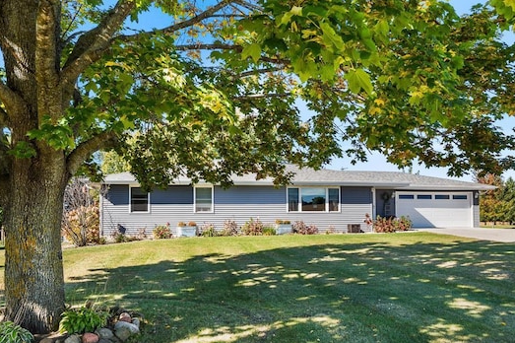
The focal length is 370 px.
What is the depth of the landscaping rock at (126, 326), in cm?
517.6
